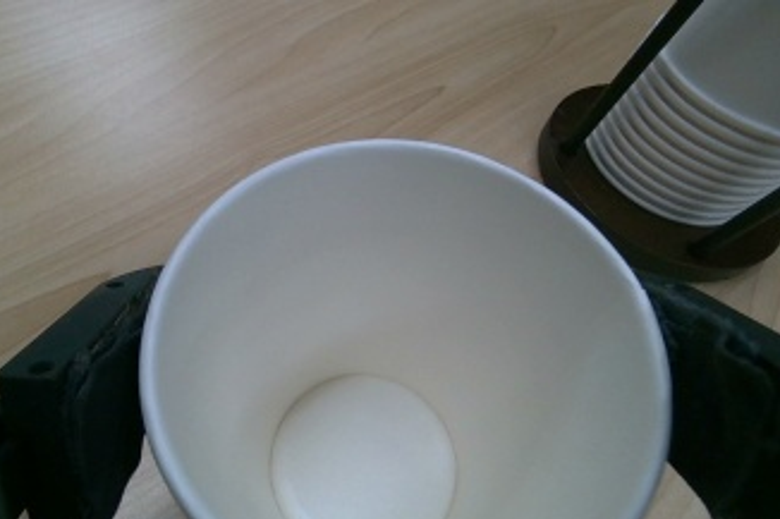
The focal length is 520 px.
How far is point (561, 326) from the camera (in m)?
0.091
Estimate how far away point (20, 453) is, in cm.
6.5
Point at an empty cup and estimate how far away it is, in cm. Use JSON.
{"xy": [388, 297], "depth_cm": 11.0}
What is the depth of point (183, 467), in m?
0.066
